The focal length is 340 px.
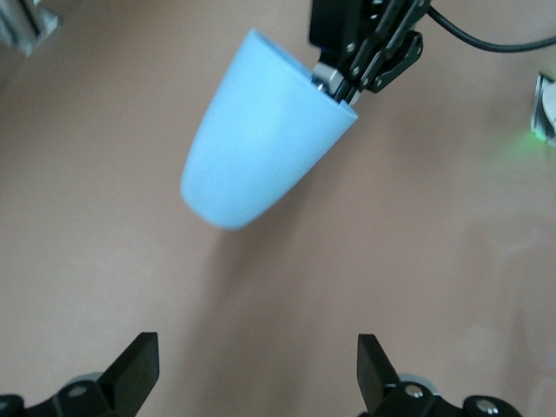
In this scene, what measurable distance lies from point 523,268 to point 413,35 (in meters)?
0.563

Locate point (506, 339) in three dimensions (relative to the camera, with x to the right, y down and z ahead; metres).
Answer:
(0.399, 0.224, 0.588)

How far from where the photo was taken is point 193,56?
53.1cm

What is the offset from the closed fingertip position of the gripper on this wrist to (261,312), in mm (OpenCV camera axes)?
(-18, 81, 317)

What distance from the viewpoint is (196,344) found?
0.445m

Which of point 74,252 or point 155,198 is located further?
point 155,198

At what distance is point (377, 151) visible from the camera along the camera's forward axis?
0.606 metres

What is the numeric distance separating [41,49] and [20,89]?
6.4 cm

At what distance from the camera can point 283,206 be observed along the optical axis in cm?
52.7

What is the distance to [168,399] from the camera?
41.7 cm

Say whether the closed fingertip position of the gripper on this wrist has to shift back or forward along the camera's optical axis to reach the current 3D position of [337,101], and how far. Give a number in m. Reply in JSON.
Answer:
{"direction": "forward", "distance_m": 0.108}

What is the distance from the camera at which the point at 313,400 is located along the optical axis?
0.471 metres

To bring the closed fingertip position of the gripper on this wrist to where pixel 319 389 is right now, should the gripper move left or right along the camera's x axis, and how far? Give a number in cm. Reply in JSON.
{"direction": "right", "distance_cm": 6.5}

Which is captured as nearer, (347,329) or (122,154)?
(122,154)

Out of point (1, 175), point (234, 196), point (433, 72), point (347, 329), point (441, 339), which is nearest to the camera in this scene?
point (234, 196)

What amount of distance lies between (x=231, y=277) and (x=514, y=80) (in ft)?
2.578

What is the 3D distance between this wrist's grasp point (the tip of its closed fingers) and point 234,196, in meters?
0.135

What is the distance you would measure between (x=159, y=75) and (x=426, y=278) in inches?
21.46

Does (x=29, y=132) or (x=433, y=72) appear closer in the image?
(x=29, y=132)

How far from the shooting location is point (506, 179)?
0.687m

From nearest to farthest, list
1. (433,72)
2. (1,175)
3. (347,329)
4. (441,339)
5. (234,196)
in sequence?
(234,196), (1,175), (347,329), (441,339), (433,72)

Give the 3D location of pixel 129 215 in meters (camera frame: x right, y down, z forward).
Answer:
(-0.207, 0.005, 0.459)

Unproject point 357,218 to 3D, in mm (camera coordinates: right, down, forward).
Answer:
(128, 10, 564)

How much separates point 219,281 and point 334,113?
31.3cm

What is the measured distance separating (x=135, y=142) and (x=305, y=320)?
1.175 ft

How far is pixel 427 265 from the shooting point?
583mm

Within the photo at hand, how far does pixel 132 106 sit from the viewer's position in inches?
19.18
